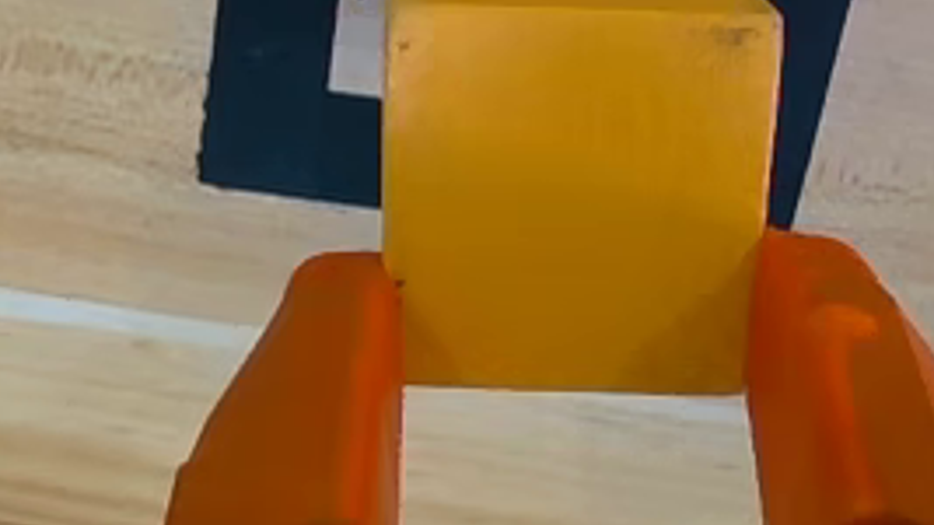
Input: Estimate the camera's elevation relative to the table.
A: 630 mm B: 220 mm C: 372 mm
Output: B
